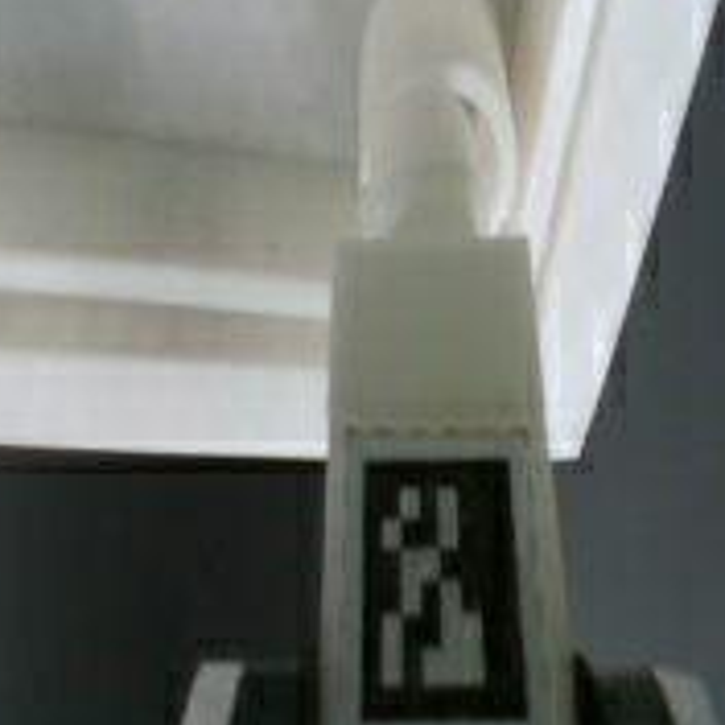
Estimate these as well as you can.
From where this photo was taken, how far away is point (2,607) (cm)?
The estimated depth of point (2,607) from the camera is 26.0 cm.
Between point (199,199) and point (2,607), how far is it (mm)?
The distance of point (2,607) from point (199,199) is about 161 mm.
